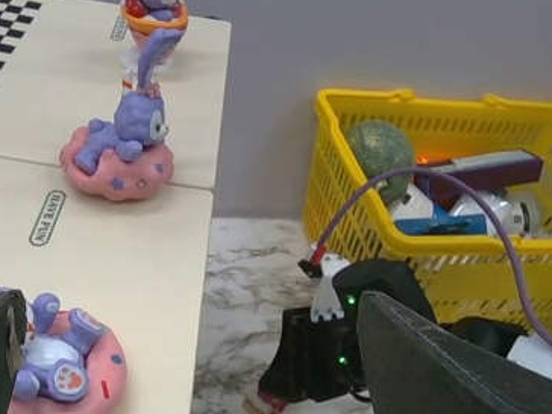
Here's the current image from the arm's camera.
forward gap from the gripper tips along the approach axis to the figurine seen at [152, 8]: 30.2 centimetres
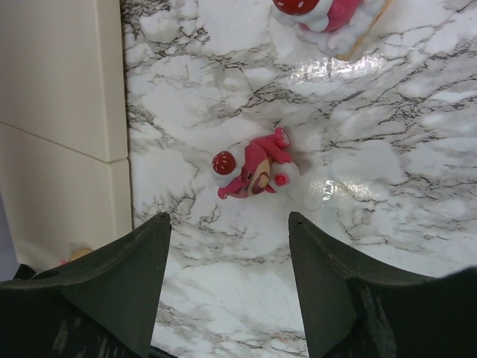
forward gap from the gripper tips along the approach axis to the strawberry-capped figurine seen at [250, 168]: 3.5 centimetres
